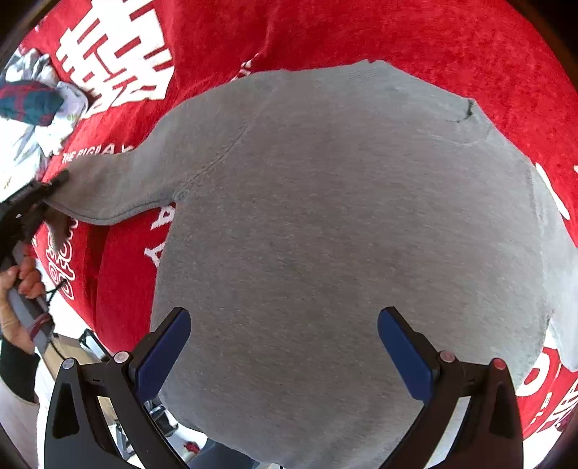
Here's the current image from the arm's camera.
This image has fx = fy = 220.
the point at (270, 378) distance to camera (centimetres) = 15
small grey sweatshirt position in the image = (343, 235)
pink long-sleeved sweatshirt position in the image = Not found
